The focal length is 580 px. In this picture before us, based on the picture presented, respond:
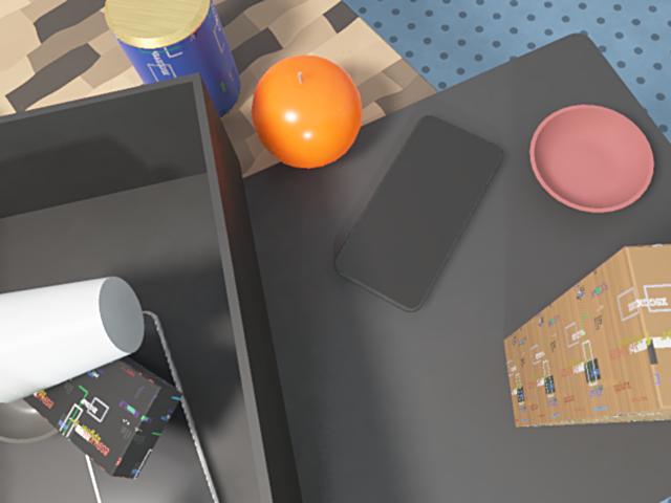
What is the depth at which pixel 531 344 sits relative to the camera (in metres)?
0.35

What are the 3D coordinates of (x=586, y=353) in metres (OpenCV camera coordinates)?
(0.115, 0.047, 0.263)

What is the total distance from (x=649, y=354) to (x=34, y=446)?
397 mm

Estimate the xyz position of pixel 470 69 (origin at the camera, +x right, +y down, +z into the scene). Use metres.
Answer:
(0.295, -0.398, 1.260)

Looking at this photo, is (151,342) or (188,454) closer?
(188,454)

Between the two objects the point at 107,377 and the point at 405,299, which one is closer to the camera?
the point at 107,377

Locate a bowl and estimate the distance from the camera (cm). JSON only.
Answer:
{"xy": [591, 158], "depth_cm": 45.4}

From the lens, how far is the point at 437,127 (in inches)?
18.31

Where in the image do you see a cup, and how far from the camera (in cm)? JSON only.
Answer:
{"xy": [64, 332], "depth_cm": 31.7}

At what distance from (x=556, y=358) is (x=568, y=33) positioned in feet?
3.88

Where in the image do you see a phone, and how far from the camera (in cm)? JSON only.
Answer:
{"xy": [418, 213], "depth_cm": 44.2}

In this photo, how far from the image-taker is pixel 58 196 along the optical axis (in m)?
0.46

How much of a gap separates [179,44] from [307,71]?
0.09 metres

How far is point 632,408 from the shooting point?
0.22 m

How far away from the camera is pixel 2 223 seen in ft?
1.53

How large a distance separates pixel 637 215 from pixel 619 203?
1.14 inches

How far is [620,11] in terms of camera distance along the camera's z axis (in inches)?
50.71

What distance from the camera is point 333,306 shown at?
43.1 cm

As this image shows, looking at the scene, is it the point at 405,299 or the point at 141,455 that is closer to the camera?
the point at 141,455

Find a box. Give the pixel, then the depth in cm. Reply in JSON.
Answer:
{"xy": [110, 413], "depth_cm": 33.8}

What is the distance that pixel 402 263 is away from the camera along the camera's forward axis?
0.43 metres
